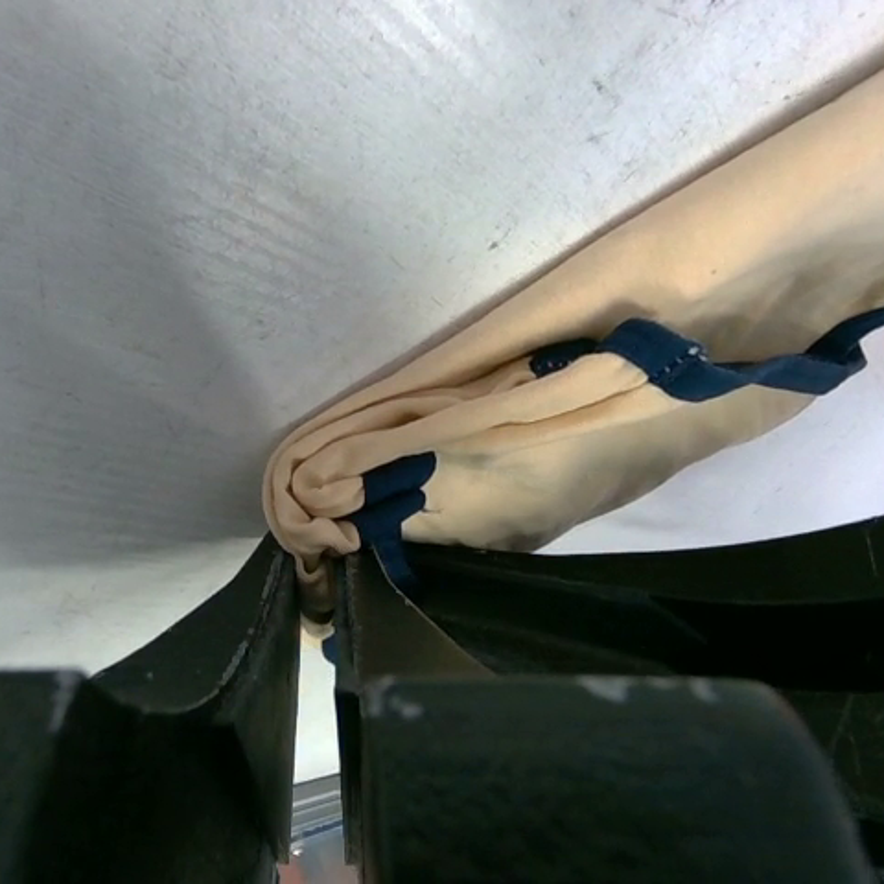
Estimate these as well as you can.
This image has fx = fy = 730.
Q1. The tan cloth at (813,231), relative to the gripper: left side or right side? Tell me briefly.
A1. Right.

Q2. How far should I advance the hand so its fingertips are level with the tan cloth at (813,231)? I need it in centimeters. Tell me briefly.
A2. I'd say 5 centimetres.

